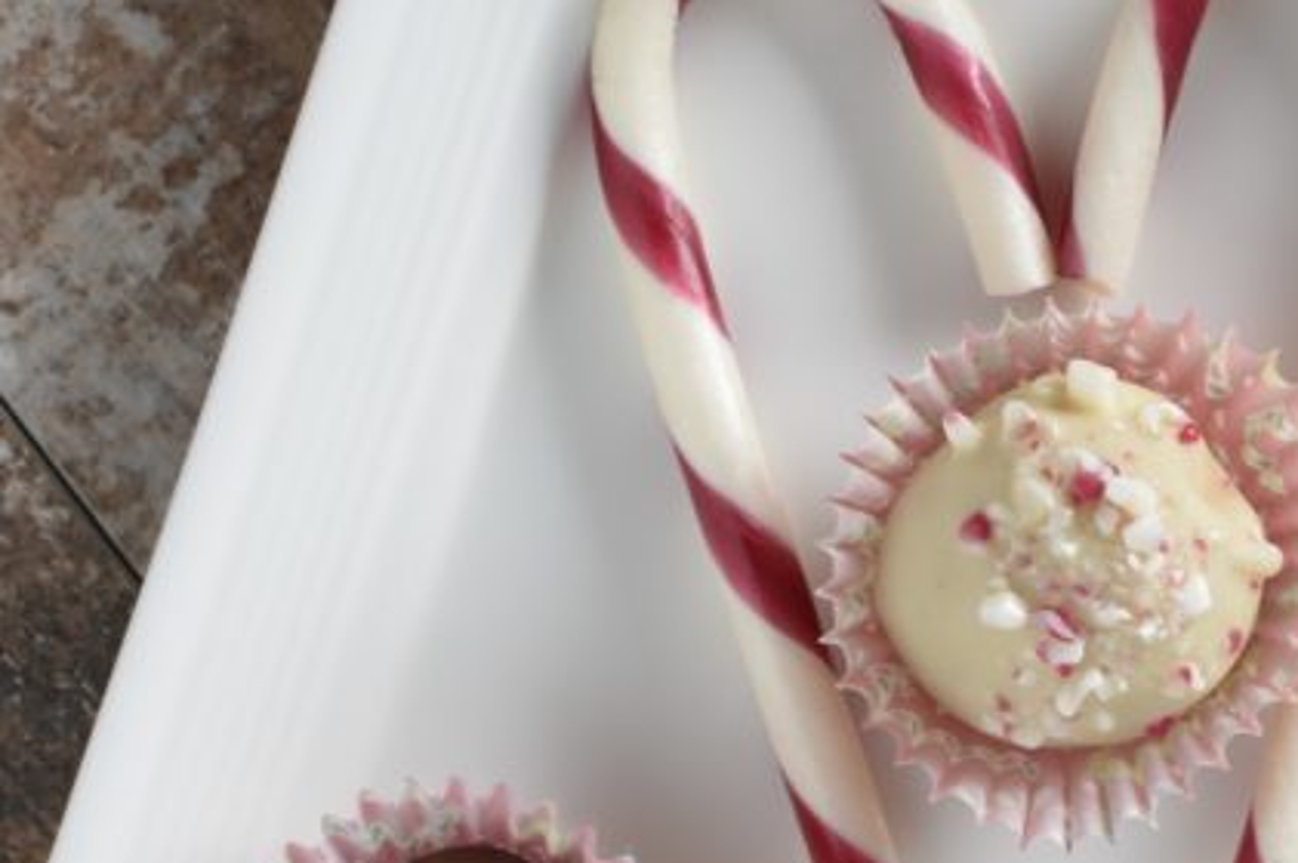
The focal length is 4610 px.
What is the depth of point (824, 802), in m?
0.416
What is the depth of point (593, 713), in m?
0.426
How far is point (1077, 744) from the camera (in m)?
0.401
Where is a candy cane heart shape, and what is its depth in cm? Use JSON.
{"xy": [766, 531], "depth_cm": 41.5}
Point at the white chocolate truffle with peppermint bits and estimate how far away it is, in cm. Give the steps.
Location: (1074, 562)
Edges: (895, 648), (1237, 482)
Apparent size = √((1237 - 895)² + (648 - 482)²) = 380 px
True size ≈ 3.2 cm
Depth = focal length · true size / apparent size = 4610 · 3.2 / 380 = 38.8 cm
